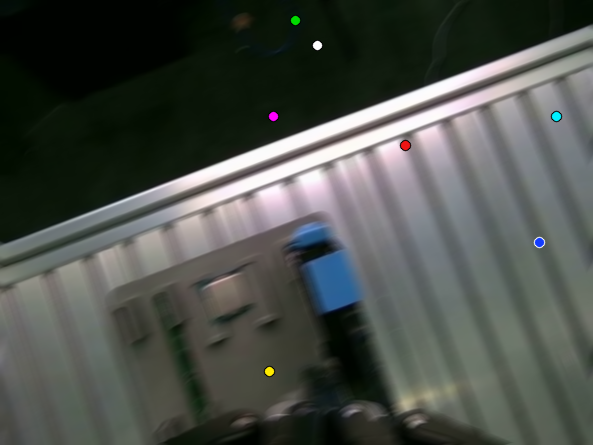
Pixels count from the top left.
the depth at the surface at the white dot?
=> 120.0cm
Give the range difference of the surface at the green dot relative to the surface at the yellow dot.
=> 88.5cm
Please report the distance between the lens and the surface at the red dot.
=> 34.1cm
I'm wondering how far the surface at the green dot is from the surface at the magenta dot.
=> 33.4cm
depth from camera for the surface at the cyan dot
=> 34.2cm
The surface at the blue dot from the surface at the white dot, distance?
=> 106.9cm
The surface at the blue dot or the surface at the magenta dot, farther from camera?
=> the surface at the magenta dot
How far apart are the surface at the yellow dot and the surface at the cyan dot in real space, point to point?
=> 35.5cm
